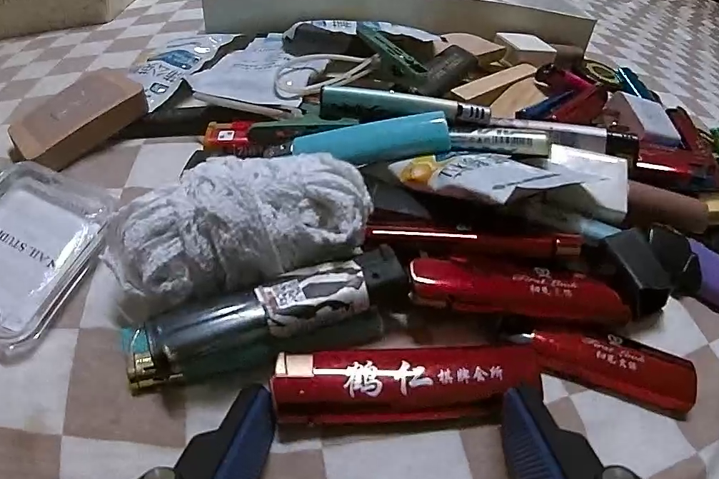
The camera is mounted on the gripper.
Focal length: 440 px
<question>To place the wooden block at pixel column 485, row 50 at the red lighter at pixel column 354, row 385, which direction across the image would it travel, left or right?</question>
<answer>Left.</answer>
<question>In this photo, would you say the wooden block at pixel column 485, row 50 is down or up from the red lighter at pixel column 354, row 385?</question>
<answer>Up.</answer>
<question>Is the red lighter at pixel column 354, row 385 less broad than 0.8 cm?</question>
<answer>No.</answer>
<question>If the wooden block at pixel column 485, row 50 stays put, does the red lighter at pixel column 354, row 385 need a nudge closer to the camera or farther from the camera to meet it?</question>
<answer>Farther.</answer>
